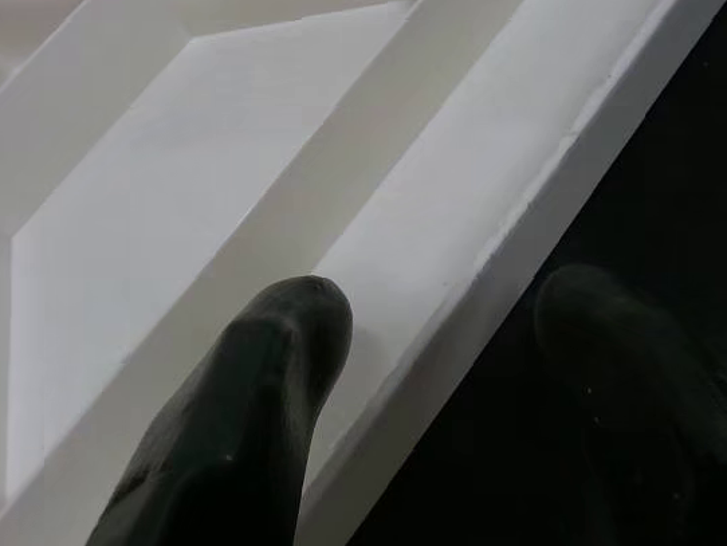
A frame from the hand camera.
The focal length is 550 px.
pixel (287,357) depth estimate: 7.2 cm
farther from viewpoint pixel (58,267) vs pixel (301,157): Pixel (58,267)
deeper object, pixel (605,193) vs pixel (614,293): Pixel (605,193)
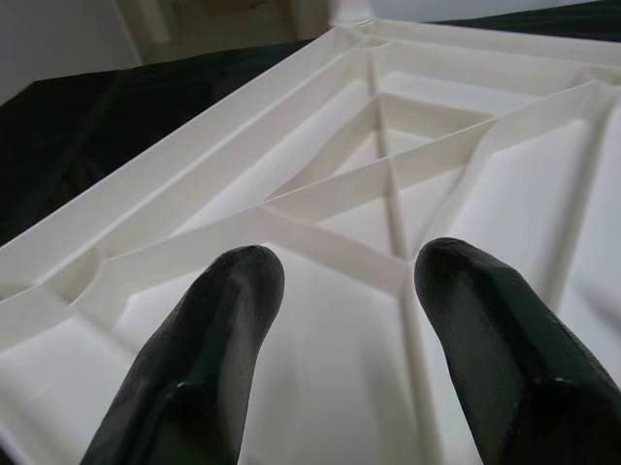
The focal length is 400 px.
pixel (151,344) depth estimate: 6.5 cm
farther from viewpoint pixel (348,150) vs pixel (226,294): Pixel (348,150)
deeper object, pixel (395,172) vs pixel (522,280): Pixel (395,172)
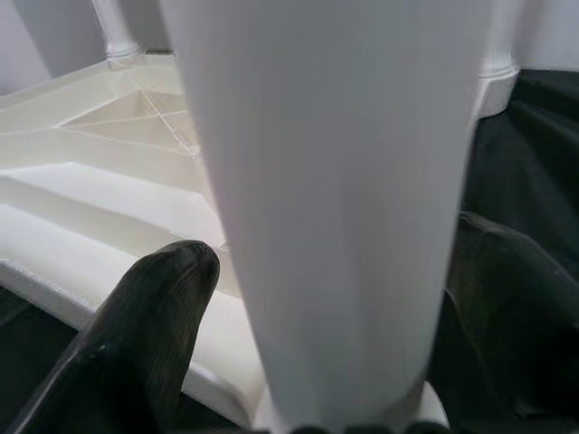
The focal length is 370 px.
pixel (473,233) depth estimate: 7.6 cm
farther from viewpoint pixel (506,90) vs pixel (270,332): Pixel (506,90)
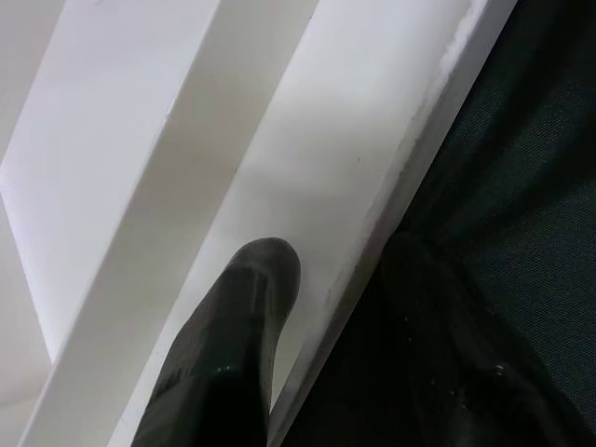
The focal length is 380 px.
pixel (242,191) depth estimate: 12.7 cm
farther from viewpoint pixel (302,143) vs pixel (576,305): Pixel (302,143)
